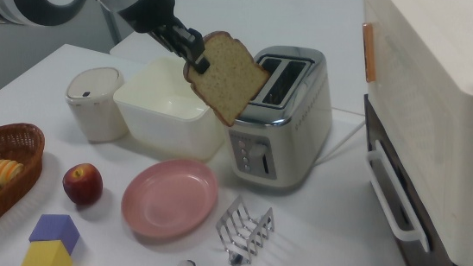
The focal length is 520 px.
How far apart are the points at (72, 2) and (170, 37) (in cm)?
18.5
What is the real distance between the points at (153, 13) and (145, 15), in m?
0.011
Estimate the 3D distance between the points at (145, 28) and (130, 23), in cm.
2.2
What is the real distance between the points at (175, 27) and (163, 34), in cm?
2.6
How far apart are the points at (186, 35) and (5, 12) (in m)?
0.238
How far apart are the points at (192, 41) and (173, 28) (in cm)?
3.2
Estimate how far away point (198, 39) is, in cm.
72.4
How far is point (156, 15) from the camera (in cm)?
70.4
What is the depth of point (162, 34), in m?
0.743
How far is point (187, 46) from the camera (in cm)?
71.6
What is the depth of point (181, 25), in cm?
72.6
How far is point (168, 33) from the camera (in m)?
0.731
